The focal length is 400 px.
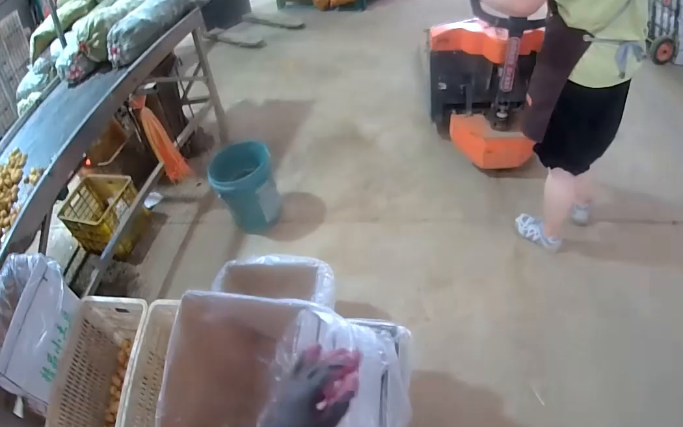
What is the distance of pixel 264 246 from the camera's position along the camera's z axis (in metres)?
1.918

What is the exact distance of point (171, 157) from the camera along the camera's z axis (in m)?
1.924

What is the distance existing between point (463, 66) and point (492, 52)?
17.8 cm

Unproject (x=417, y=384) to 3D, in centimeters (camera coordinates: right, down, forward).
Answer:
(25.5, 61.9, 134.6)

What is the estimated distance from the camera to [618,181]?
1.988 metres

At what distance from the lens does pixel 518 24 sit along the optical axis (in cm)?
124.3

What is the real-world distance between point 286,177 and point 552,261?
1.443 m

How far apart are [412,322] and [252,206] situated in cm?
91.3

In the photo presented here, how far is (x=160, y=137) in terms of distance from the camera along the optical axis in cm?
189.3

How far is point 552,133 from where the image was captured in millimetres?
1188

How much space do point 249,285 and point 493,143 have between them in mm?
1326

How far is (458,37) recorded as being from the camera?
1.810 meters

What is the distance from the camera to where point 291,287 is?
1.373m

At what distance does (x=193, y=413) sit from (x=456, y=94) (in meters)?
1.882

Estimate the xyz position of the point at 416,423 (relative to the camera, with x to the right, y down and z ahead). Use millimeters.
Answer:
(234, 731, 1250)

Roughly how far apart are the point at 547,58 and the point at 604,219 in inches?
44.98

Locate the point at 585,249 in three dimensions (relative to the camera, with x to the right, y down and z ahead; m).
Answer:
(1.136, 0.162, 1.631)

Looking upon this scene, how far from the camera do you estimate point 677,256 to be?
152.3cm
